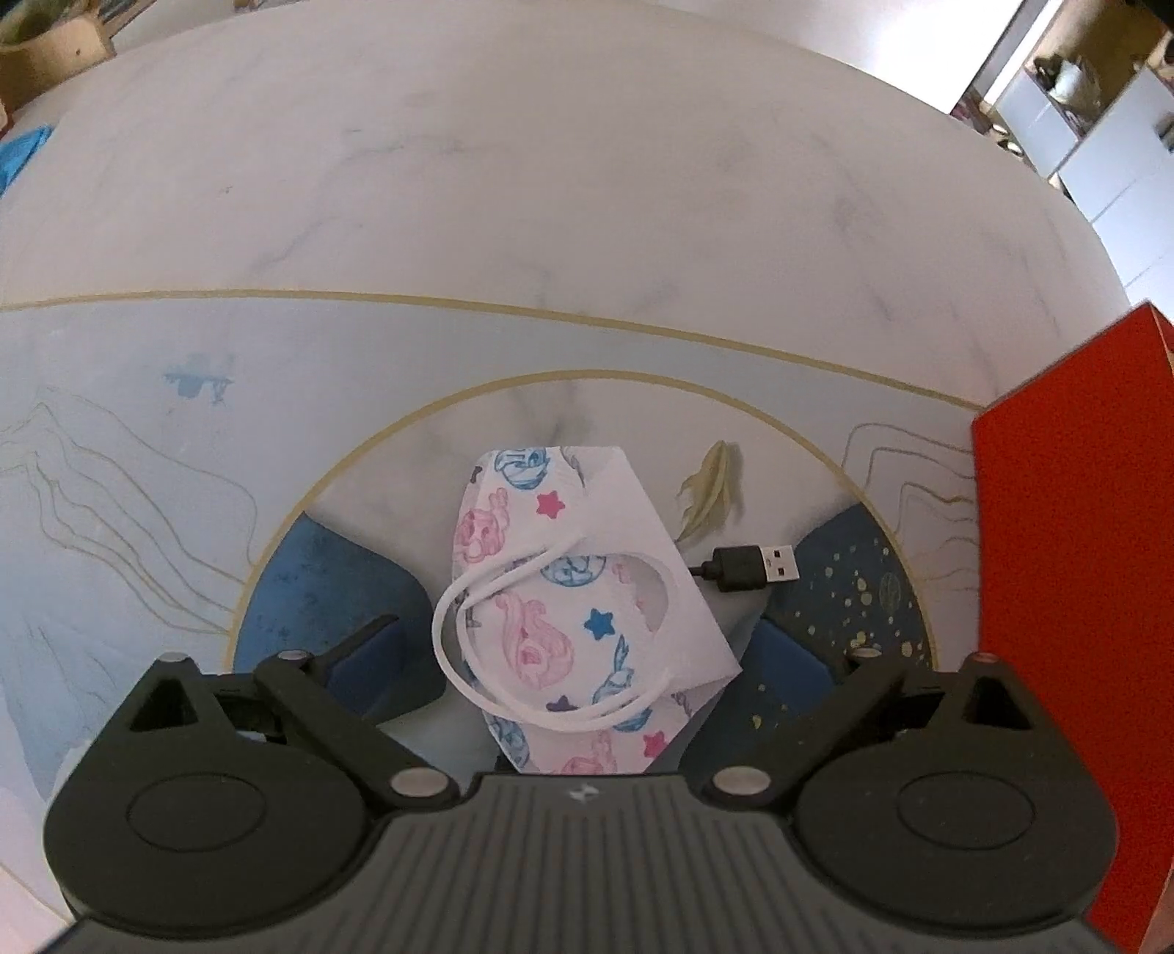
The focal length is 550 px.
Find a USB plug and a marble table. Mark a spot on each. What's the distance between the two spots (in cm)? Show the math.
USB plug: at (756, 569), depth ≈ 16.4 cm
Marble table: at (513, 162), depth ≈ 21.1 cm
Gap in the image plane ≈ 18.9 cm
Depth gap = 21.1 - 16.4 = 4.7 cm
Straight-line distance = √(gap in the image plane² + depth gap²) = √(18.9² + 4.7²) = 19.5 cm
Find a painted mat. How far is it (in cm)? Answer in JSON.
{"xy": [133, 469], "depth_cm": 15.8}
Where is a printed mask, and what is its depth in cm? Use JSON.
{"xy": [579, 616], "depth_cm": 13.5}
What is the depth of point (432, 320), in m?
0.185
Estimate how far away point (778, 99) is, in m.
0.251
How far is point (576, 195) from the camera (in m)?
0.208
